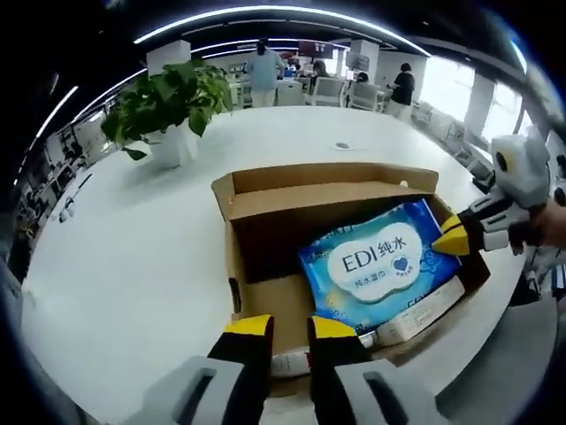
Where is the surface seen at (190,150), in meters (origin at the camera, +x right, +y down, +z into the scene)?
(-0.279, -0.222, 0.425)

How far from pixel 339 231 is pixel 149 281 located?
0.279m

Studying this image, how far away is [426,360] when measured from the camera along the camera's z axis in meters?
0.147

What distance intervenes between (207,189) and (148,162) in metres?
0.371

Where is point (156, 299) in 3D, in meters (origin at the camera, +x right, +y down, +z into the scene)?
(-0.189, 0.096, 0.197)

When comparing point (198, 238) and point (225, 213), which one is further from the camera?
point (198, 238)

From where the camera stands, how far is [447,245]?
14.8cm

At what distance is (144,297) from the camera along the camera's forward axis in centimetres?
19.6

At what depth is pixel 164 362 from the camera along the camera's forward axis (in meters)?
0.143

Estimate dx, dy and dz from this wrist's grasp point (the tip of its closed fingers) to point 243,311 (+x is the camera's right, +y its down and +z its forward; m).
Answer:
(-0.035, 0.012, 0.009)

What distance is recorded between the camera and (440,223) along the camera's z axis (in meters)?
0.212

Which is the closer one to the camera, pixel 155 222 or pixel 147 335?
pixel 147 335

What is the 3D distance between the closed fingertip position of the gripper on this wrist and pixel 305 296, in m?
0.095

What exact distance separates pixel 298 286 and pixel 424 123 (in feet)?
15.248

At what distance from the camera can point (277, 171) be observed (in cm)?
31.0

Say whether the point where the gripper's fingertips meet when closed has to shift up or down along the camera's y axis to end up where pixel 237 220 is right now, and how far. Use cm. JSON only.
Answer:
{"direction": "up", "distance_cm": 6.1}

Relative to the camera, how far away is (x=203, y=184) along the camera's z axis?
36.3 cm

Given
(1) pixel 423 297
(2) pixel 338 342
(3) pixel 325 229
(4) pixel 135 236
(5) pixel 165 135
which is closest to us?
(2) pixel 338 342

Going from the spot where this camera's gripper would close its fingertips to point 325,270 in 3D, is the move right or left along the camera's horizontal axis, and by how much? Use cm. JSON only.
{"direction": "right", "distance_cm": 3.8}

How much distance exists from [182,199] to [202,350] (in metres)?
0.286

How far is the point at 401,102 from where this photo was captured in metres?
2.201

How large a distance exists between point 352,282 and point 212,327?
0.541 feet

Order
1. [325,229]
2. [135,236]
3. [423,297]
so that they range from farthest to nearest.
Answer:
[135,236] → [325,229] → [423,297]

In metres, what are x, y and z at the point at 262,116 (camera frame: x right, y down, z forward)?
(-0.130, -0.502, 0.703)

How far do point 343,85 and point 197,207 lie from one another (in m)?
2.640

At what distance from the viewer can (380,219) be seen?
0.652 ft

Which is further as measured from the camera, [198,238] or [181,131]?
[181,131]
